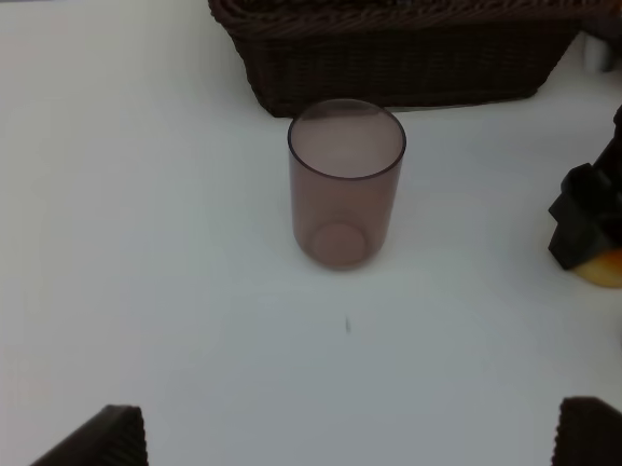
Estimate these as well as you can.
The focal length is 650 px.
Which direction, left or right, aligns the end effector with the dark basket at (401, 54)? right
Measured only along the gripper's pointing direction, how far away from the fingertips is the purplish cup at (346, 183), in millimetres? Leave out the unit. 240
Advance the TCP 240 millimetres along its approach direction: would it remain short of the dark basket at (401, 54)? yep
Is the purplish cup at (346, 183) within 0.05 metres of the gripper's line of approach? yep
